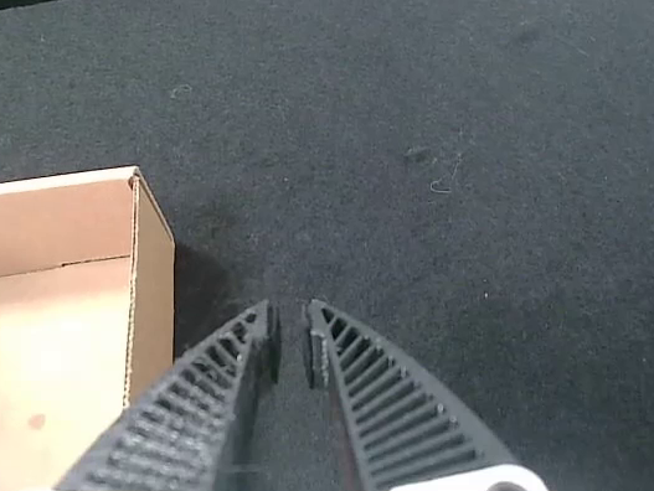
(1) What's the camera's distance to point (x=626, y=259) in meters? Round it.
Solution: The depth is 0.23m.
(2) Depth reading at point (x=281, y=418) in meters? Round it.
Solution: Roughly 0.21m from the viewpoint.
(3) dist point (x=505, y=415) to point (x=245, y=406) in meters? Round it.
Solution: ~0.13m
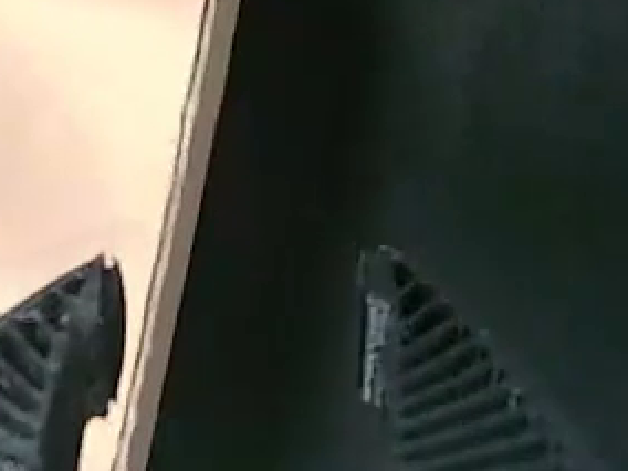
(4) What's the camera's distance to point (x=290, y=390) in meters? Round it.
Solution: The depth is 0.19m.
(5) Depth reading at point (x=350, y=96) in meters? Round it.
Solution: Roughly 0.19m from the viewpoint.
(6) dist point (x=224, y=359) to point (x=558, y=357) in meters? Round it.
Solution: ~0.06m
